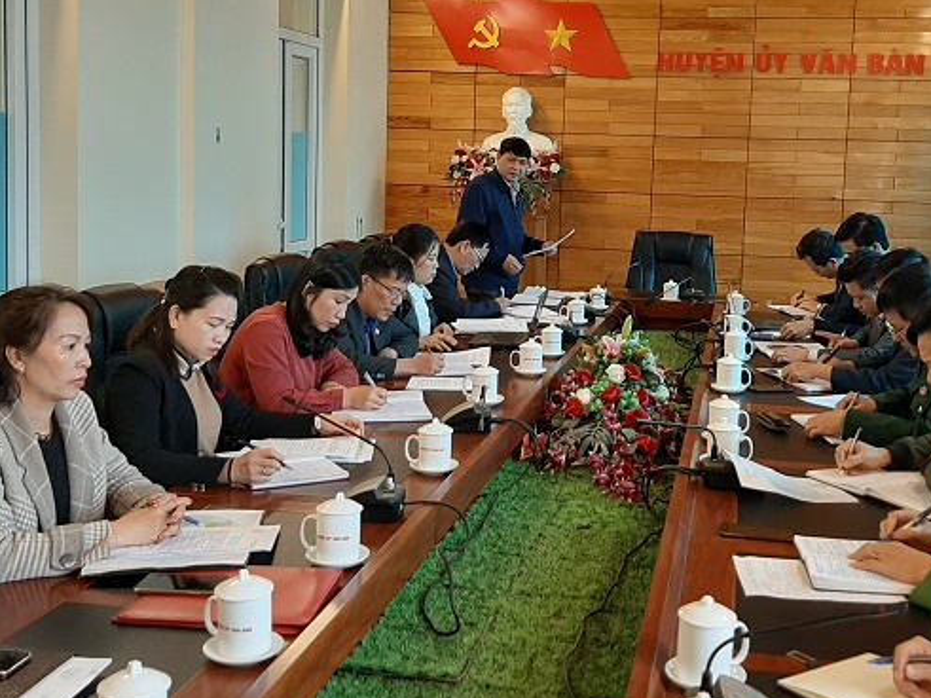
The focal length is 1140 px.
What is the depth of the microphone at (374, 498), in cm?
252.1
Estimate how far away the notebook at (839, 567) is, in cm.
231.1
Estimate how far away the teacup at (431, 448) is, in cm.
299.0
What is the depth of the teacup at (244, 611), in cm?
187.1
